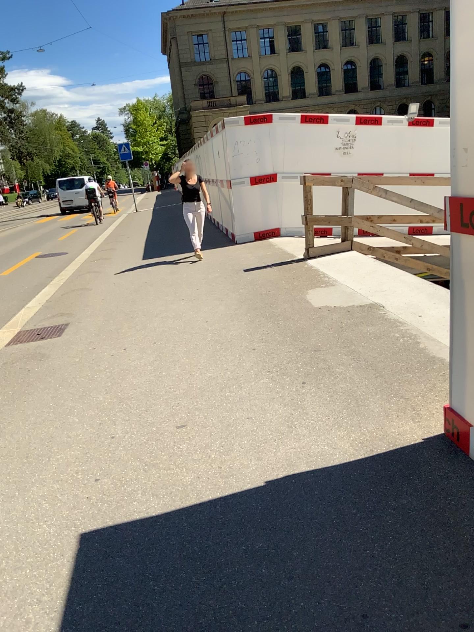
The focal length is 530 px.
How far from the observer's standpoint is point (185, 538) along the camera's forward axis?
6.71ft

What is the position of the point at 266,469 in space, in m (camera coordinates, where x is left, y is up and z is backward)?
(-0.13, -0.72, -2.43)

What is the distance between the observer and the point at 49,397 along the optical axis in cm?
355

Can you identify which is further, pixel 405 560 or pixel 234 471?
pixel 234 471

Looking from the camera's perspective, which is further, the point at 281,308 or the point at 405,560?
the point at 281,308

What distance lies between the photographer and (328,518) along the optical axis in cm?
205

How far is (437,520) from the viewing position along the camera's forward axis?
6.42ft

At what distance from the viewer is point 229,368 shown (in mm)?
3654

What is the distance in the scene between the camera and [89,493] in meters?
2.42

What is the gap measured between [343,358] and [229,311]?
5.34 ft

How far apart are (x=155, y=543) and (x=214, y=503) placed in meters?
0.30

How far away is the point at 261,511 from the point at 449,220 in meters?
1.42

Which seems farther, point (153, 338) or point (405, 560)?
point (153, 338)

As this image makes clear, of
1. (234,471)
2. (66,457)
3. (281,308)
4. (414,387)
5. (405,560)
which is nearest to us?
(405,560)

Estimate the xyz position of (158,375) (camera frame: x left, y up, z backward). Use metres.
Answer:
(0.56, -0.43, -3.68)

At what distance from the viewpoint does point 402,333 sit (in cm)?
386

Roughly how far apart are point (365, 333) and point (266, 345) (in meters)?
0.75

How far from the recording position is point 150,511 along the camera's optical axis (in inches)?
88.3

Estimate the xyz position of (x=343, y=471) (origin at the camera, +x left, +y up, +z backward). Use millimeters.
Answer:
(-466, -697, -2330)

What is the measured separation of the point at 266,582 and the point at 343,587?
25 cm

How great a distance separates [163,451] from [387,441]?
1121 millimetres

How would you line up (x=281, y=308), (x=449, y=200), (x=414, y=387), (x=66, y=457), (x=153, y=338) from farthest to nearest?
(x=281, y=308) → (x=153, y=338) → (x=414, y=387) → (x=66, y=457) → (x=449, y=200)

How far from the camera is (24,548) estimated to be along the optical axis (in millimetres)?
2115
